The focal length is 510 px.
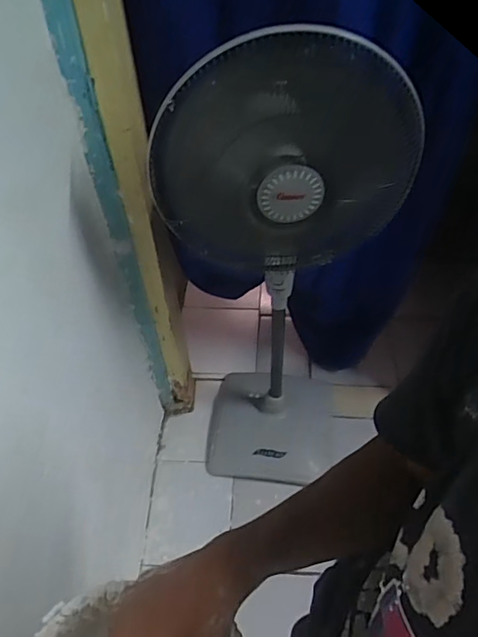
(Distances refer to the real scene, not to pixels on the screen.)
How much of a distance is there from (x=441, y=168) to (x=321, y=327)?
20.95 inches

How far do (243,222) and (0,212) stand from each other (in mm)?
492

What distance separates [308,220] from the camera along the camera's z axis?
861 millimetres

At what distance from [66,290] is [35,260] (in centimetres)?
11.0

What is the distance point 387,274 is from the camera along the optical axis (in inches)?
56.51

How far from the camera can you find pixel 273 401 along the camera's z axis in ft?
5.021

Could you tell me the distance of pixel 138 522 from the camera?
4.553ft

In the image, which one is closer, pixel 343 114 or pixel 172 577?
pixel 172 577

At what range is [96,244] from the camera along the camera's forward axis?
1092 millimetres

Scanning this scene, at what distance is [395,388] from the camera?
1.825 meters

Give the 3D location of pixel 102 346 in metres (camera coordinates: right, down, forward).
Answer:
(-0.347, 0.072, 1.292)

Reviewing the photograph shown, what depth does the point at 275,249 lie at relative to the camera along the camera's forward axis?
915mm

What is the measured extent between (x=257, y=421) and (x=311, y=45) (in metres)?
1.052

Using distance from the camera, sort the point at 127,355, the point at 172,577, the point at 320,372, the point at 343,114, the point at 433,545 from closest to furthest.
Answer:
the point at 433,545
the point at 172,577
the point at 343,114
the point at 127,355
the point at 320,372

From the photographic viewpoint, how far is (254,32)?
26.72 inches

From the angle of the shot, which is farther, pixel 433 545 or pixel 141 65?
pixel 141 65

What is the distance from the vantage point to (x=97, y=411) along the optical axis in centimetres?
136.4

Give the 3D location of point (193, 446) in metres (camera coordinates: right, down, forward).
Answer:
(-0.139, 0.392, 1.557)

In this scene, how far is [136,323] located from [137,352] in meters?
0.100

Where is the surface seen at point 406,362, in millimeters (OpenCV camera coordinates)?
(602, 160, 1826)

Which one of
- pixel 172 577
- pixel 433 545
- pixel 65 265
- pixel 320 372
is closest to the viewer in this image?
pixel 433 545

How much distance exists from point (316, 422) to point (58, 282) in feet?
2.851
